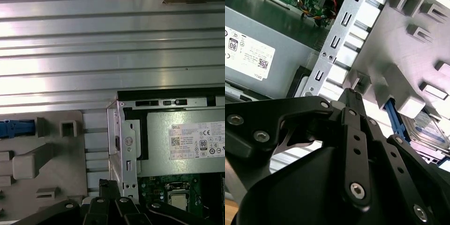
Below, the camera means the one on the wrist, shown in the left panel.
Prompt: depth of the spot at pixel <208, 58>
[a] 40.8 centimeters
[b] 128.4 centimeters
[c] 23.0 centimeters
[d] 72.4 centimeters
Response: a

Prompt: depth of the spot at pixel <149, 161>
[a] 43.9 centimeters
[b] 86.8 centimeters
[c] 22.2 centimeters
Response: c

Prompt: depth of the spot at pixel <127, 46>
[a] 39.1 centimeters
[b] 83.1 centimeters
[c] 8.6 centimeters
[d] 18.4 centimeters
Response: a

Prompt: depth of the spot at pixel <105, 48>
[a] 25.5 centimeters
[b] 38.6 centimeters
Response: b

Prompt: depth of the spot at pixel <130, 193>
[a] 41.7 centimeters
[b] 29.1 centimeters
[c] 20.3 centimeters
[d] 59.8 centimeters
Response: c

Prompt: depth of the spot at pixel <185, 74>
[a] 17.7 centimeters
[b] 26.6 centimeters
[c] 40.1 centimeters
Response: c

